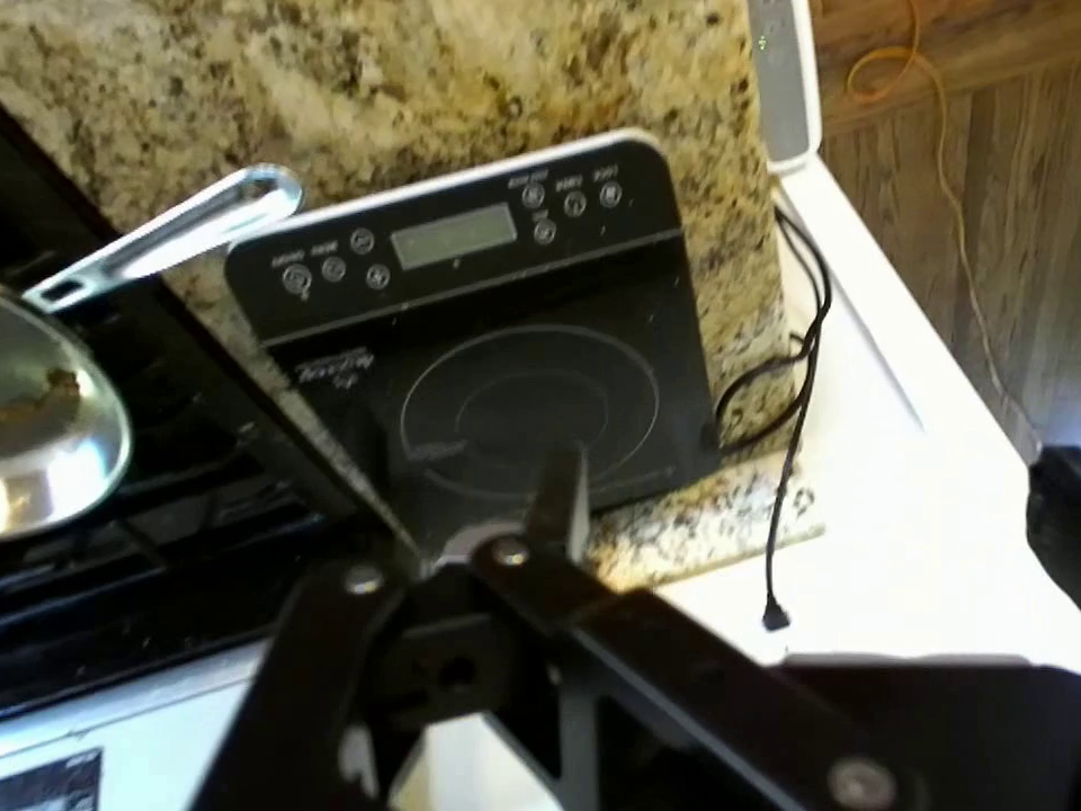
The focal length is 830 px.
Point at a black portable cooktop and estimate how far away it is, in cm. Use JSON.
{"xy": [529, 384], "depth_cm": 61.6}
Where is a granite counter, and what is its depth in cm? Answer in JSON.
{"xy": [439, 79], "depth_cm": 53.5}
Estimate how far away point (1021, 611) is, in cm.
76.7
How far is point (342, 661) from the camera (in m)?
0.093
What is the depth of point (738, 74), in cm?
58.8
